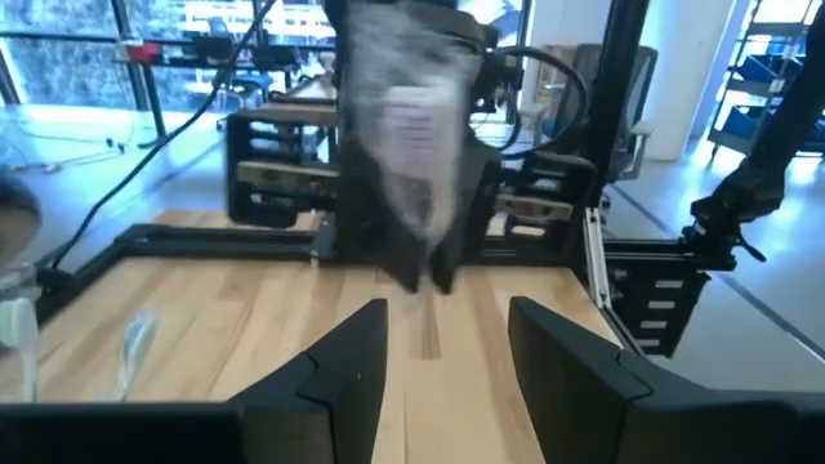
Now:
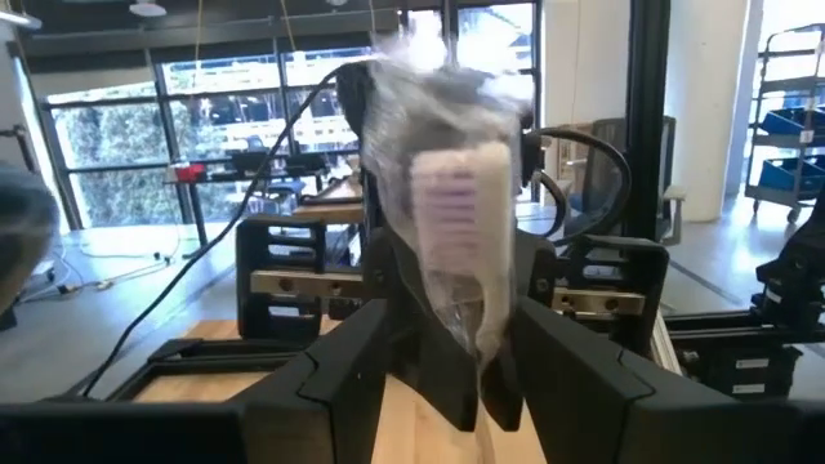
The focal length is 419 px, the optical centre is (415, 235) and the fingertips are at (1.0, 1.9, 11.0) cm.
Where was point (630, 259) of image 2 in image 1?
[568, 174]
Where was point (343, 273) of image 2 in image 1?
[320, 169]
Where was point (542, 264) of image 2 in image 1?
[489, 174]
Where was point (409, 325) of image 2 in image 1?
[376, 215]
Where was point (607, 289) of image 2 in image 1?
[544, 197]
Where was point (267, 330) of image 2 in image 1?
[248, 215]
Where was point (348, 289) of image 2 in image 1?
[324, 183]
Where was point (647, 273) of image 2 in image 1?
[579, 187]
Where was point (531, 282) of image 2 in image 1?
[478, 188]
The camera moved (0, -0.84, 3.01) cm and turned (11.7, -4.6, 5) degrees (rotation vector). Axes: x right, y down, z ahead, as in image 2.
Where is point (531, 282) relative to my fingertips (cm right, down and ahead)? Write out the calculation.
In image 1: (478, 188)
Lens distortion: small
Corrected for the turn = (478, 188) rotated by (-11.7, 4.6, -5) degrees = (512, 267)
Shift in x = 512 − 531 = -19 px
Pixels from centre = 512 − 415 = 97 px
Depth = (focal length × move right − pixels from centre × move ahead) ÷ shift = (419 × 0 − 97 × 3.01) ÷ (-19) = (0 − 291.97) ÷ (-19) = -291.97 ÷ (-19) = 15.4 cm
Right of the camera = (x − centre x) × depth ÷ focal length = (531 − 415) × 15.4 ÷ 419 = 4.3 cm
Down from the camera = (y − centre y) × depth ÷ focal length = (282 − 235) × 15.4 ÷ 419 = 1.7 cm
From the fingertips = (right, down, depth) − fingertips = (4.3, 1.7, 15.4) − (1.0, 1.9, 11.0) = (3.3, -0.2, 4.4) cm
If I closed now, would that point be between the fingertips? no
